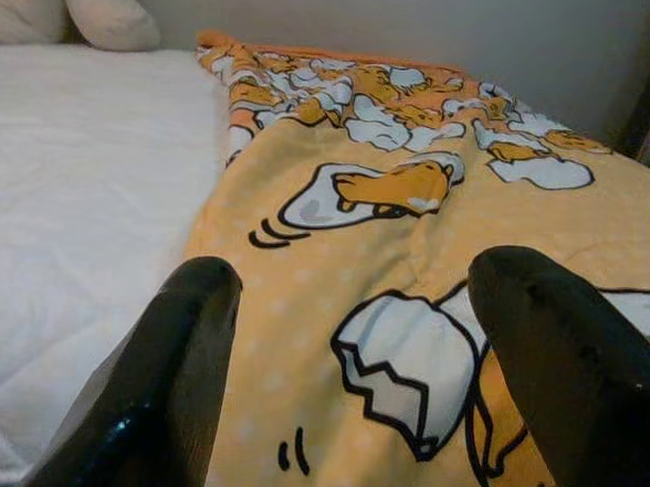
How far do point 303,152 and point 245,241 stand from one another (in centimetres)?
20.1

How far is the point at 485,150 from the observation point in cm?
62.0

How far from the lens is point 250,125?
578 millimetres

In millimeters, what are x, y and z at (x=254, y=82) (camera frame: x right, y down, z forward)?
(-119, -271, 757)

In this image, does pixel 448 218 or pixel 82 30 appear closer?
pixel 448 218

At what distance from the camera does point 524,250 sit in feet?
0.315

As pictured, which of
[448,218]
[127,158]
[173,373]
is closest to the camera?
[173,373]

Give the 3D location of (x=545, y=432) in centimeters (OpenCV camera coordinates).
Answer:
(3.8, 3.3, 7.7)

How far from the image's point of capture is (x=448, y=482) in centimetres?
26.8

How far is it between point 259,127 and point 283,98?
0.629 feet

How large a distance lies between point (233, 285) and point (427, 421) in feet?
0.704

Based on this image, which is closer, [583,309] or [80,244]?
[583,309]

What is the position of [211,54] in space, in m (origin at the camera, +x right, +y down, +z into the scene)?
(-0.276, -0.458, 1.090)

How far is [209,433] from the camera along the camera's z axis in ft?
0.270

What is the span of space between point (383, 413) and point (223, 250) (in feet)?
0.483

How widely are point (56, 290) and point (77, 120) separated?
0.419 m

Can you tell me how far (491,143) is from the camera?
0.653 m

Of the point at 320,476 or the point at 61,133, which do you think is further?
the point at 61,133

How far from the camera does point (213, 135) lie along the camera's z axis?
25.27 inches

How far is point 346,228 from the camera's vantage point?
347 millimetres

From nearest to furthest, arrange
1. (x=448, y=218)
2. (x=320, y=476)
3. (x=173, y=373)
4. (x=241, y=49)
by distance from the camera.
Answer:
(x=173, y=373)
(x=320, y=476)
(x=448, y=218)
(x=241, y=49)

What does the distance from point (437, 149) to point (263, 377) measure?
40.9cm

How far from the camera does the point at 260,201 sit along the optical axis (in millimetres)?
364
